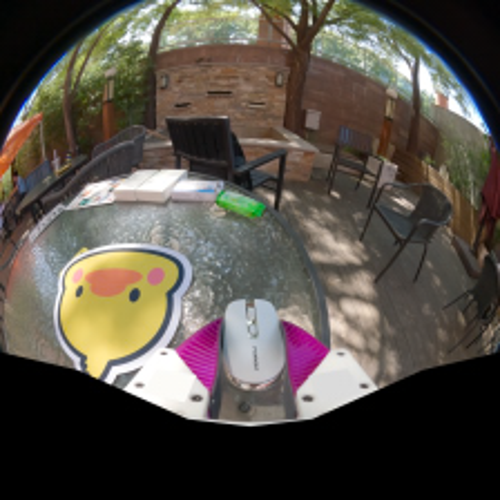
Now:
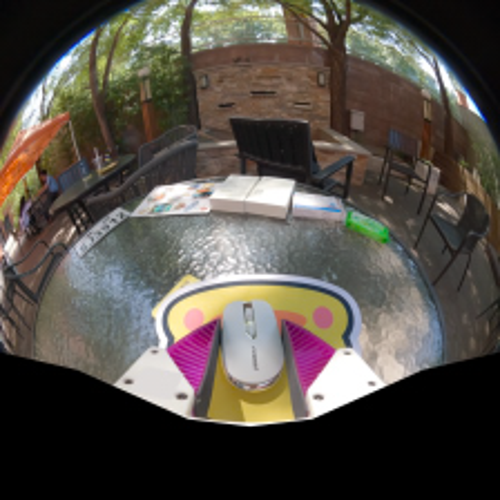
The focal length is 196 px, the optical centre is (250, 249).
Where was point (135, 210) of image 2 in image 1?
[69, 205]
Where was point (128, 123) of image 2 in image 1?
[90, 124]
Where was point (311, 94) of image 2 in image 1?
[267, 94]
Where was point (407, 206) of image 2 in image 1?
[356, 201]
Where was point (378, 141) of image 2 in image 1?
[333, 140]
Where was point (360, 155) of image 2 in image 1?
[307, 152]
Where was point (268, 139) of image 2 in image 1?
[195, 137]
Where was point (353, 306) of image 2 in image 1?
[188, 269]
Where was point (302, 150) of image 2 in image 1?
[223, 146]
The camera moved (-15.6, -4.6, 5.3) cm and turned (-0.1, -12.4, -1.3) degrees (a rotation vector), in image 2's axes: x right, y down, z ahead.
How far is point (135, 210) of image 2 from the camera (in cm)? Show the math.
Match in image 1: (69, 205)
Lens distortion: too large to triangulate
Depth ≈ 41.4 cm
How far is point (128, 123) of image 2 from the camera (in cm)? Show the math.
Match in image 1: (90, 124)
Lens distortion: too large to triangulate
Depth ≈ 266.9 cm
